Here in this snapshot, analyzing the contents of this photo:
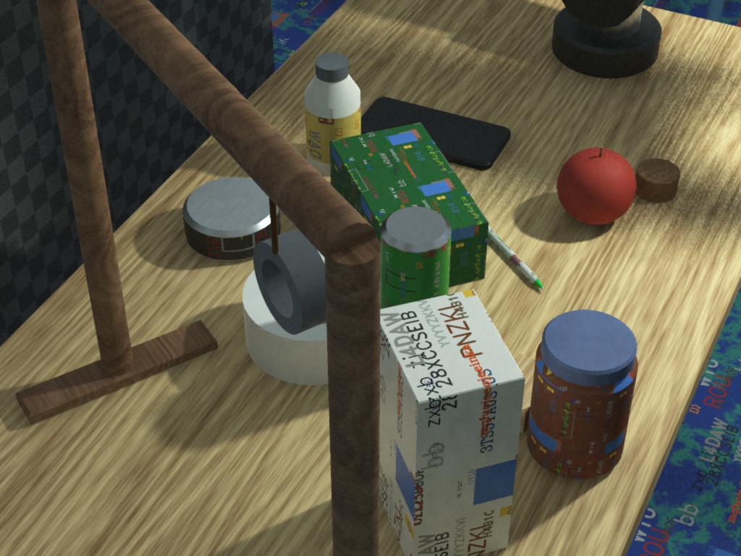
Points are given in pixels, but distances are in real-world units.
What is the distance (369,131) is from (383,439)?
465mm

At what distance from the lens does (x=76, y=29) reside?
34.37 inches

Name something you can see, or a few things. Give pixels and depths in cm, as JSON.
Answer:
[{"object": "phone", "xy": [443, 129], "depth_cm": 133.1}, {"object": "can", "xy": [227, 218], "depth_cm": 118.1}]

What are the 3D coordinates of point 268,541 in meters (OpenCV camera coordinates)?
(-0.072, 0.186, 0.961)

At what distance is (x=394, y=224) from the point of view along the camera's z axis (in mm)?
1017

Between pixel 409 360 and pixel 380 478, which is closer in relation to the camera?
pixel 409 360

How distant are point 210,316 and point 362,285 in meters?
0.560

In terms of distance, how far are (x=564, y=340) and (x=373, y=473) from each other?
1.013 feet

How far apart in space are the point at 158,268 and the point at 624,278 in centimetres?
40.4

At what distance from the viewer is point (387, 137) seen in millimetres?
1225

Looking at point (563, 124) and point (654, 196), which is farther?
point (563, 124)

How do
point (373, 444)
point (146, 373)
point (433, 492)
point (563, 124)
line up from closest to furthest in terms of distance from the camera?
point (373, 444) < point (433, 492) < point (146, 373) < point (563, 124)

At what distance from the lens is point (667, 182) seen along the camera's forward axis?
1.241 meters

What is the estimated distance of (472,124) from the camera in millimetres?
1338

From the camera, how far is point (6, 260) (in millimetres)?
1409

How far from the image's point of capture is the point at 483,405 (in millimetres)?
850

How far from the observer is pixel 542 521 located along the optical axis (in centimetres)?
97.4

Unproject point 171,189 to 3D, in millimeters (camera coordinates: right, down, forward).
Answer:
(-186, -83, 1271)
